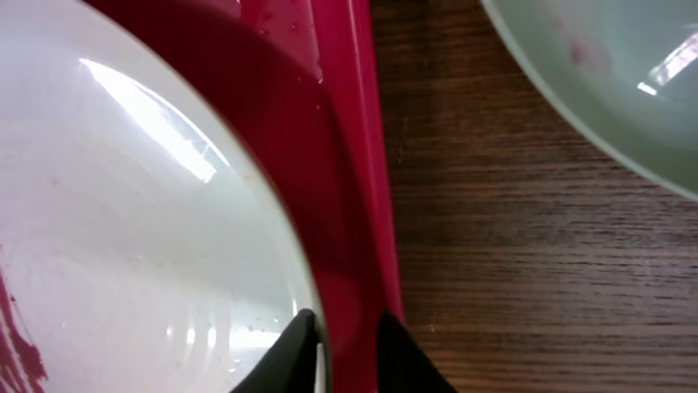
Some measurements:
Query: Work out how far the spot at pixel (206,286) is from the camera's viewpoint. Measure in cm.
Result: Estimated at 11.0 centimeters.
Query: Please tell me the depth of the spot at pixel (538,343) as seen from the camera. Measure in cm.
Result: It's roughly 10.9 centimeters from the lens.
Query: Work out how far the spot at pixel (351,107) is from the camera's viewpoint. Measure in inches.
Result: The depth is 3.6 inches.
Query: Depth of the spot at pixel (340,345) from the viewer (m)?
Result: Depth: 0.110 meters.
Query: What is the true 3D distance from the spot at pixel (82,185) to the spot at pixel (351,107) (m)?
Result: I'd say 0.085 meters.
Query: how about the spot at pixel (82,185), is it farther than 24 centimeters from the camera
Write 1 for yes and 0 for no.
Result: 0
